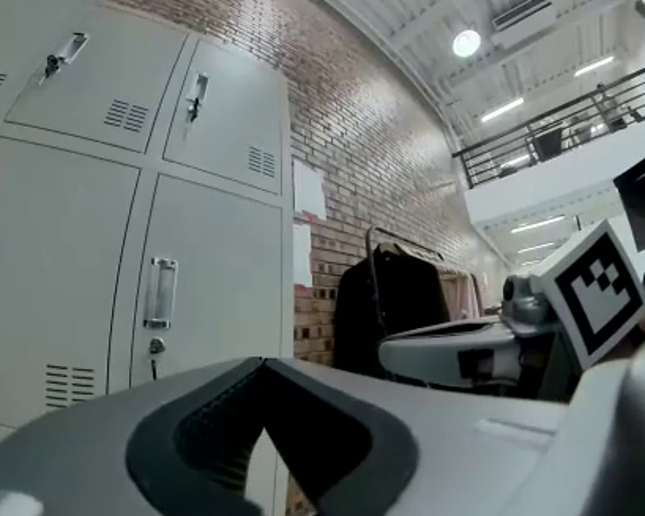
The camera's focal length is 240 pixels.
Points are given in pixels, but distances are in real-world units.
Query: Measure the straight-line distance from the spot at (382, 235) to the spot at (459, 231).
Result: Around 273 cm
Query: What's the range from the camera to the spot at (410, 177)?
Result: Around 235 cm
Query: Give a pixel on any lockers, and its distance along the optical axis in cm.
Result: (48, 281), 18 cm
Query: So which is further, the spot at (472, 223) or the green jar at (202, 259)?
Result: I can't find the green jar in this picture.
